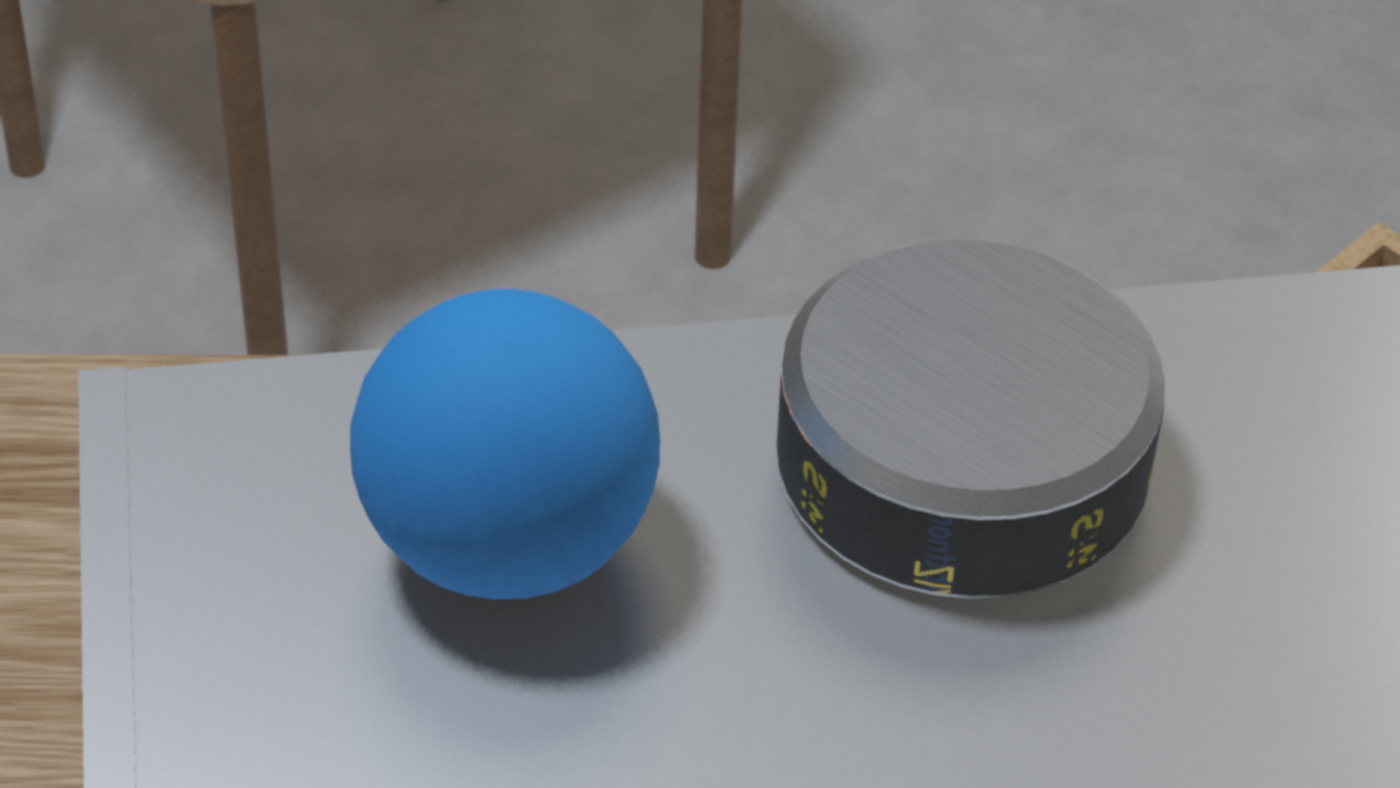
measured depth of the ball at pixel x=505, y=444 ... 671 millimetres
camera distance difference the spot at x=813, y=289 vs the can at pixel x=968, y=418 ... 1754 millimetres
farther from camera (the spot at x=263, y=715 vs the spot at x=544, y=157) ... the spot at x=544, y=157
which nearer the spot at x=1163, y=451 or the spot at x=256, y=344 ... the spot at x=1163, y=451
depth to the spot at x=1113, y=581 ... 726 millimetres
camera range to the spot at x=75, y=779 ... 1372 millimetres
